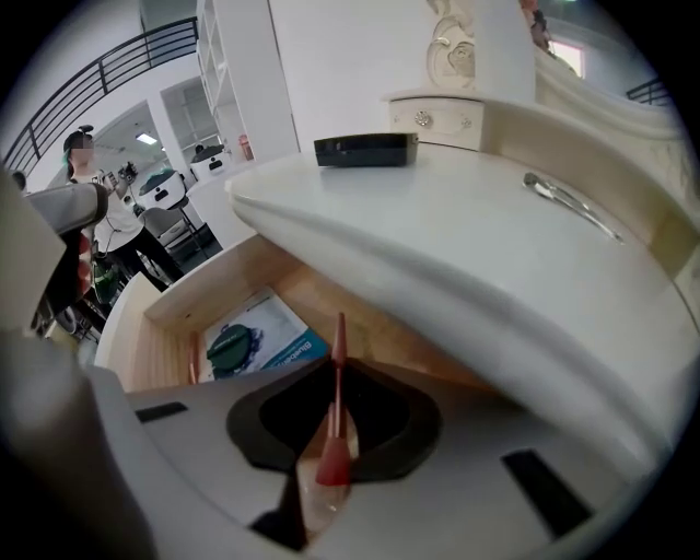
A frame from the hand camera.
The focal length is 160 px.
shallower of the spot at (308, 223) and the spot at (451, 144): spot at (308, 223)
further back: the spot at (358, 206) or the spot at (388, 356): spot at (388, 356)
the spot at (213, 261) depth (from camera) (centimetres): 16.5
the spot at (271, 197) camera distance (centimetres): 8.5
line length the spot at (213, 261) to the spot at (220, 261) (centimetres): 0.8
